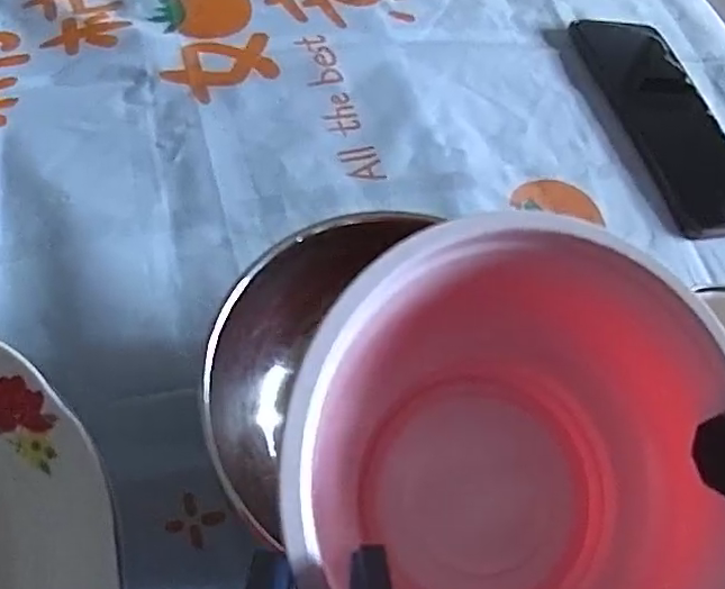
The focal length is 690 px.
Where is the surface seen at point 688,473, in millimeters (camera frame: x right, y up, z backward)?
(83, -42, -155)

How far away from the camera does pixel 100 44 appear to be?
33.4 centimetres

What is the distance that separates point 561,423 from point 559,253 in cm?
5.0

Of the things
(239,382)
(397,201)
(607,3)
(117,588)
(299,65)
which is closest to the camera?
(117,588)

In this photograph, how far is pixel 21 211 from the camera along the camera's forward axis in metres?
0.278

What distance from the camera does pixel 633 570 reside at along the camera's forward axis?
15.7 cm

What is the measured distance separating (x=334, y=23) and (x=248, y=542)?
281 millimetres

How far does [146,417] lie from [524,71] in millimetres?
281

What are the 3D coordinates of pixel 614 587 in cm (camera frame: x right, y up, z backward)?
(6.6, -7.3, -15.7)

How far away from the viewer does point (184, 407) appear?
250 mm

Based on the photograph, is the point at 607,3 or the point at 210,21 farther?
the point at 607,3

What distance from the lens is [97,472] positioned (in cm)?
19.0

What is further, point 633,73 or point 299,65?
point 633,73

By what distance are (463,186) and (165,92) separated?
0.501 ft

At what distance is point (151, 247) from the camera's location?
0.281 m

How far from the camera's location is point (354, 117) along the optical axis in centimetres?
33.5

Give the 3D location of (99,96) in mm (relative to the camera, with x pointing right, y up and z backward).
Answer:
(-129, 103, -318)

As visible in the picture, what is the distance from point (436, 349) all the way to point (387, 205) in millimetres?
151

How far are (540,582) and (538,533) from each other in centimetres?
1.3

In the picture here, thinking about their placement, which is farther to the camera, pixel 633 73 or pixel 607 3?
pixel 607 3

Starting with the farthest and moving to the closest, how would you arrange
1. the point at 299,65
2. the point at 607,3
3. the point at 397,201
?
1. the point at 607,3
2. the point at 299,65
3. the point at 397,201

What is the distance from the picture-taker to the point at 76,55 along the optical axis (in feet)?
1.080

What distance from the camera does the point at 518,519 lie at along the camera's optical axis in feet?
0.569
